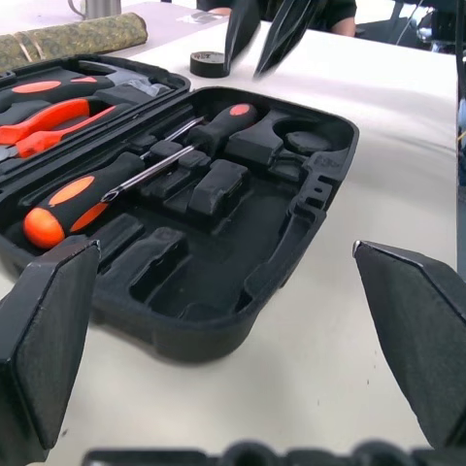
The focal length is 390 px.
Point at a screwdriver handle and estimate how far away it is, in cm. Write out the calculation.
Location: (67, 211)
Opposite edges: (72, 181), (97, 216)
Span in pixels = √((97 − 72)² + (216 − 181)²) = 43 px
True span ≈ 2.3 cm
Distance = focal length × true span / span in pixels = 390 × 2.3 / 43 = 20.9 cm
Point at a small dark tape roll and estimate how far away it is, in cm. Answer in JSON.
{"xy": [205, 63], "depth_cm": 44.6}
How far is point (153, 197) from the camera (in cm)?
22.2
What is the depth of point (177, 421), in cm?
13.4
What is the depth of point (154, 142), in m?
0.26
